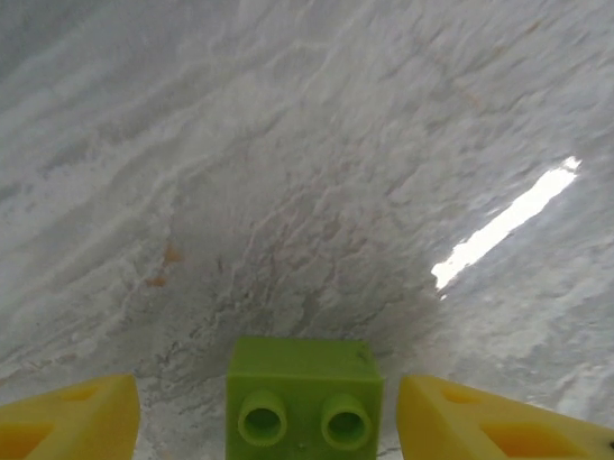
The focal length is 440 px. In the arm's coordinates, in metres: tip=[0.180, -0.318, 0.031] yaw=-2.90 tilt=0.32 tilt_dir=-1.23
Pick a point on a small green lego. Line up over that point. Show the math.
Small green lego: at (303, 396)
Spot straight below the gripper: (266, 399)
Error right in the image ≈ 0.008 m
Error up in the image ≈ 0.003 m
Image right, in the arm's axes = (cos(yaw), sin(yaw)) = (cos(-2.90), sin(-2.90)) = (-0.971, -0.239)
Image up, in the arm's axes = (-sin(yaw), cos(yaw)) = (0.239, -0.971)
Move = error right × image right + error up × image up = 0.008 × (-0.971, -0.239) + 0.003 × (0.239, -0.971) = (-0.007, -0.005) m
Target = tip + move = (0.180, -0.318) + (-0.007, -0.005) = (0.173, -0.323) m
Length of the move = √((-0.007)² + (-0.005)²) = 0.009 m
Already lined up (within 0.02 m)? 0.009 < 0.02, so yes
